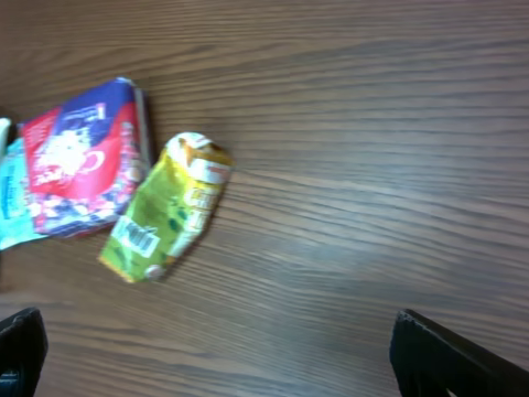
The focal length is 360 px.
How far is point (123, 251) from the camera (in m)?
0.292
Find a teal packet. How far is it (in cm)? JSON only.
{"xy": [14, 232], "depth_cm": 37.4}
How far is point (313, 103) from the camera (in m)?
0.306
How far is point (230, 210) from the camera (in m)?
0.321
